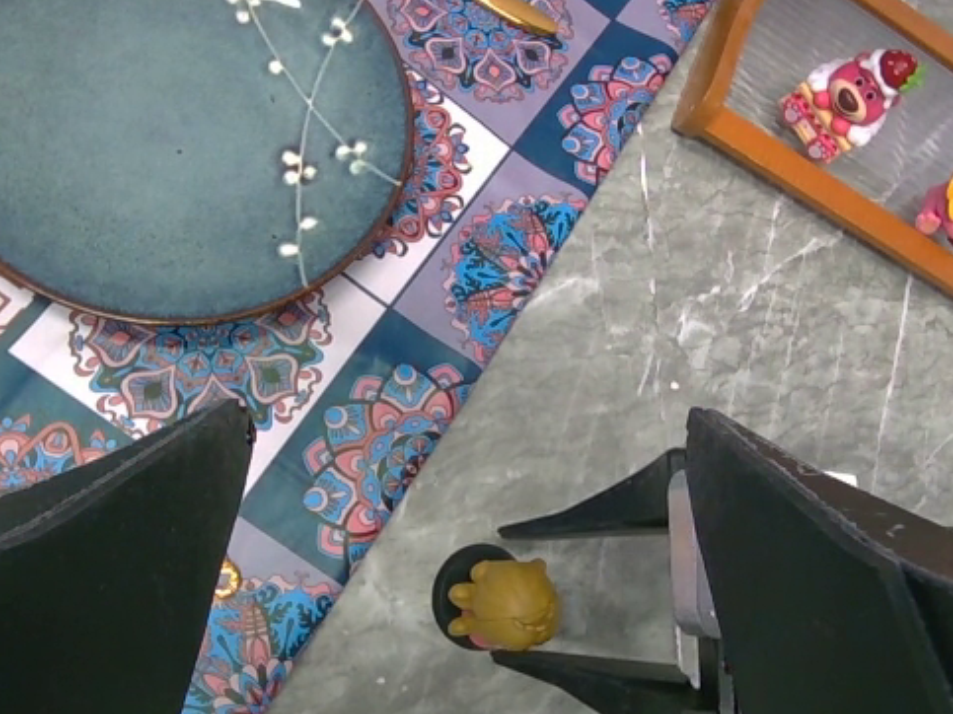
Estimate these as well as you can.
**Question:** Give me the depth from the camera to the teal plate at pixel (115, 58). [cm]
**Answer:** 35.4 cm

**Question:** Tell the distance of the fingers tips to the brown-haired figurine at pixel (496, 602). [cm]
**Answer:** 18.5 cm

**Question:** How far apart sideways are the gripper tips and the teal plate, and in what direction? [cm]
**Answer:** left by 17.3 cm

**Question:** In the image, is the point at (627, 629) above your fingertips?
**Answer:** no

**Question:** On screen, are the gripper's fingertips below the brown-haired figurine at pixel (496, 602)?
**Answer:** no

